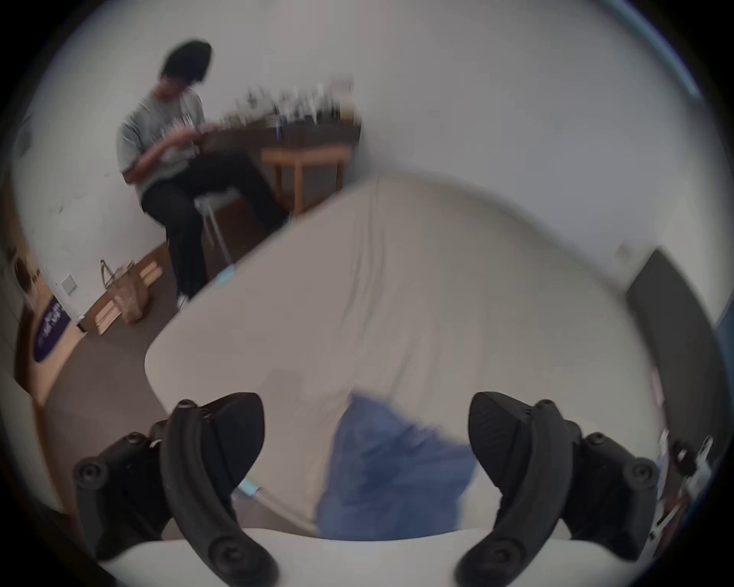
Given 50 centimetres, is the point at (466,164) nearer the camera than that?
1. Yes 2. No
2
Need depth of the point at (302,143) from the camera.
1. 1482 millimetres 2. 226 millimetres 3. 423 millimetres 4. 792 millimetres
4
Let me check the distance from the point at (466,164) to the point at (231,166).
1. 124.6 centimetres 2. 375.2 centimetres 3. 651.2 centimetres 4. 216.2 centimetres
1
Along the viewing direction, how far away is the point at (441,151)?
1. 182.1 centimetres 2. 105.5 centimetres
2
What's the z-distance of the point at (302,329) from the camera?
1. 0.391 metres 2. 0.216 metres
1
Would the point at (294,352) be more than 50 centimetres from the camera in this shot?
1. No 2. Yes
1
